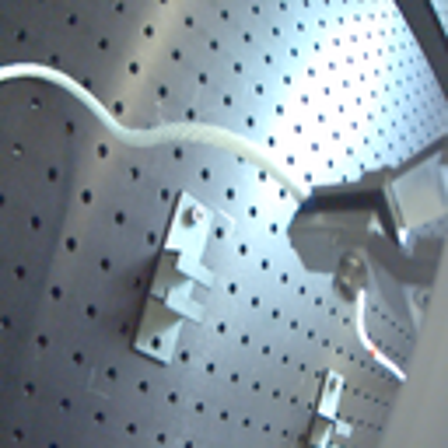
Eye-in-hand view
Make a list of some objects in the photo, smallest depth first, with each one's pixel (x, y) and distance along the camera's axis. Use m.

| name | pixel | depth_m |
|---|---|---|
| white metal bracket | [169, 302] | 0.218 |
| white metal bracket | [330, 390] | 0.347 |

